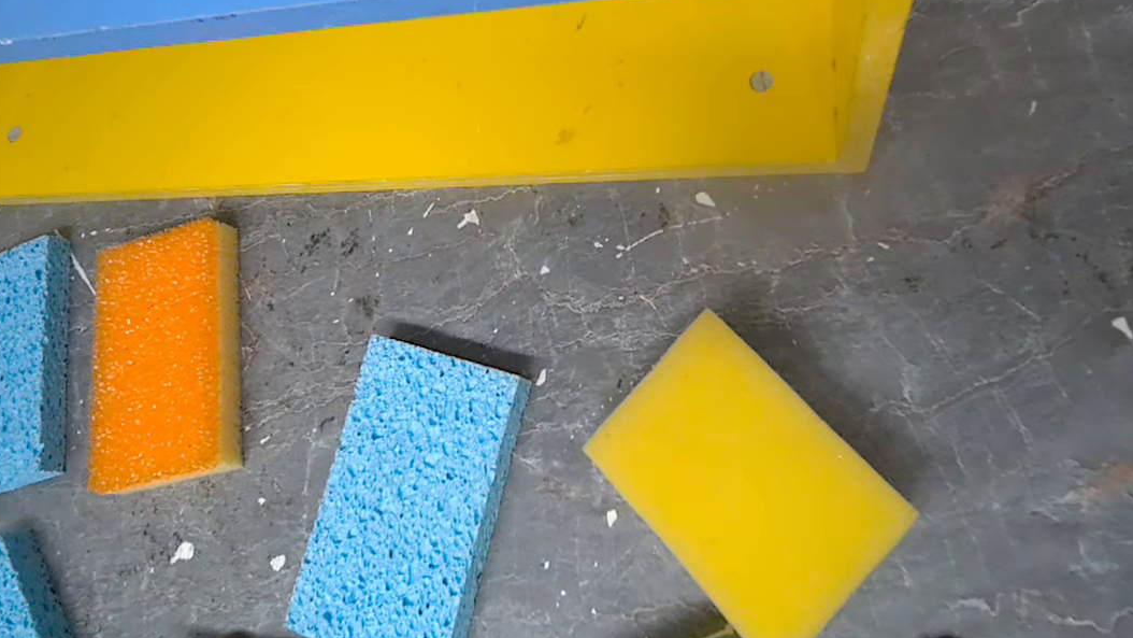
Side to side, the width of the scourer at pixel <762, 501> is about 6.8cm.
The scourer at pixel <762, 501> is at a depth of 25.4cm.
